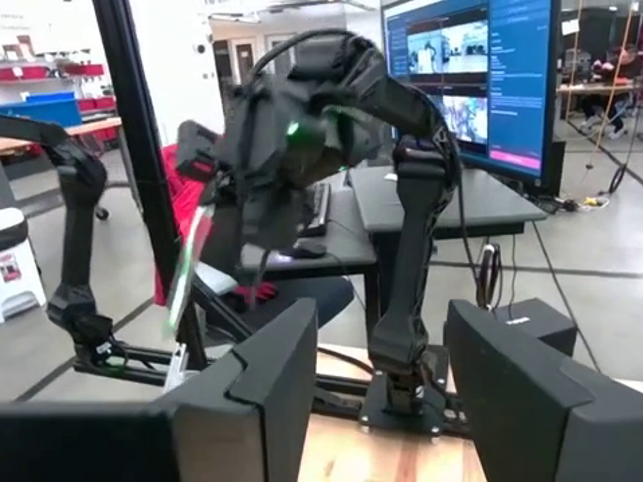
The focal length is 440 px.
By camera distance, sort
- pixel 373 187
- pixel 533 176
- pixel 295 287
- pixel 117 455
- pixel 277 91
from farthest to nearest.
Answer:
pixel 295 287, pixel 373 187, pixel 533 176, pixel 277 91, pixel 117 455

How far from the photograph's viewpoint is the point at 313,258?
1.095 meters

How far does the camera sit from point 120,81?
58.4cm

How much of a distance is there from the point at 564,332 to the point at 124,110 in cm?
188.6

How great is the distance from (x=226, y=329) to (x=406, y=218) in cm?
33.3

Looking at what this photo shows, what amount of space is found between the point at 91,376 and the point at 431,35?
6.944ft

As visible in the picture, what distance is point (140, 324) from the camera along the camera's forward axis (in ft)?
8.406

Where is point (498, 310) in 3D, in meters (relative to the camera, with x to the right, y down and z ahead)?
(0.824, 0.324, 1.978)

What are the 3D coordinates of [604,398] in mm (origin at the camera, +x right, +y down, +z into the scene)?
(39, 21, 57)

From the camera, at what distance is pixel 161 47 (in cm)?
399.5

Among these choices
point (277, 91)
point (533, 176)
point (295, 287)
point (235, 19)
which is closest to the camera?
point (277, 91)

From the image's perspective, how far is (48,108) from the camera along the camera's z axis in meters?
3.299

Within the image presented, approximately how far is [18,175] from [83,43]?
6.674 feet

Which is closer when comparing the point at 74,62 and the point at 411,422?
the point at 411,422

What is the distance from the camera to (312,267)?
3.545 ft

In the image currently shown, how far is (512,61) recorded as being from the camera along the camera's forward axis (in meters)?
0.853

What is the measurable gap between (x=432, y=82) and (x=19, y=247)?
269.9cm

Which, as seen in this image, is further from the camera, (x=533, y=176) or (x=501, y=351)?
(x=533, y=176)

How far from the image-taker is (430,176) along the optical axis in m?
0.571

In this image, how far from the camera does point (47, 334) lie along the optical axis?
2543 millimetres

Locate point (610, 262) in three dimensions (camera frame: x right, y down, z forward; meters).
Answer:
(1.961, 0.146, 2.844)

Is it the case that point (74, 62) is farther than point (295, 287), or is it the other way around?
point (74, 62)

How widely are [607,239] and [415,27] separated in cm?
281.5
